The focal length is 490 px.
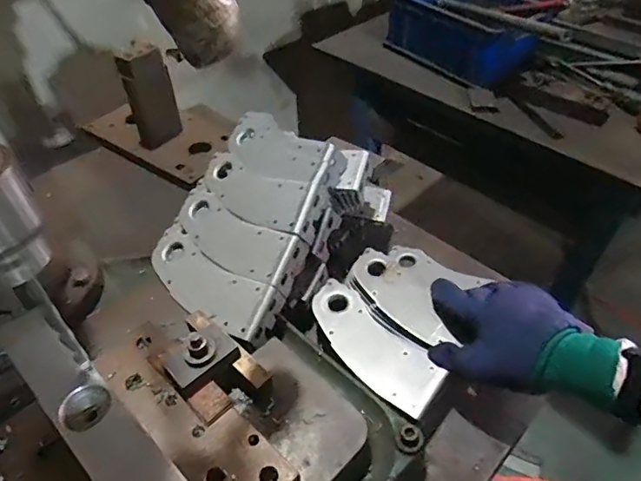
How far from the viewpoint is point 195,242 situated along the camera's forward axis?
1.870 feet

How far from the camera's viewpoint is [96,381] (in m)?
0.34

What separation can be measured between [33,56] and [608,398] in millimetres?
1219

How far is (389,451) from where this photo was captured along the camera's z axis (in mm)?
451

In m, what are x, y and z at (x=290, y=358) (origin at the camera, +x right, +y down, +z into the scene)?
(-0.029, 0.115, 0.481)

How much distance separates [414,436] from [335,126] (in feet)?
4.70

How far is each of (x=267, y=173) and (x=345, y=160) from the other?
0.304ft

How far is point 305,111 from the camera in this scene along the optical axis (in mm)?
1770

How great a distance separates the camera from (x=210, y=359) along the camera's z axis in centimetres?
43.4

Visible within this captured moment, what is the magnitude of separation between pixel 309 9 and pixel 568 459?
143.3cm

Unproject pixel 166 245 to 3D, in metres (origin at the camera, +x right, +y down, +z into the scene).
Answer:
(-0.182, 0.006, 0.580)

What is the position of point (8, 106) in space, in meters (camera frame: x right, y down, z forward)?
(-0.696, -0.299, 1.096)

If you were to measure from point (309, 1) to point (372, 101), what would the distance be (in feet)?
1.69

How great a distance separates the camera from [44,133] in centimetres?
116.9

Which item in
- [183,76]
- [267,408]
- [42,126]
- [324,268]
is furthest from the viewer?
[183,76]

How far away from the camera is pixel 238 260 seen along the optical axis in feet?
1.77

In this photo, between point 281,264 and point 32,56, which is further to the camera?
point 32,56

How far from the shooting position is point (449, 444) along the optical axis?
0.49 metres

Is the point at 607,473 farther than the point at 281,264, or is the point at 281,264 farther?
the point at 607,473

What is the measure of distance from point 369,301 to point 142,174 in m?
0.45

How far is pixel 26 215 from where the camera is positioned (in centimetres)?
25.3

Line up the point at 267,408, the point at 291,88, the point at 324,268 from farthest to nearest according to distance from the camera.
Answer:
the point at 291,88, the point at 324,268, the point at 267,408

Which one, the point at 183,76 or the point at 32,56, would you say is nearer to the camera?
the point at 32,56
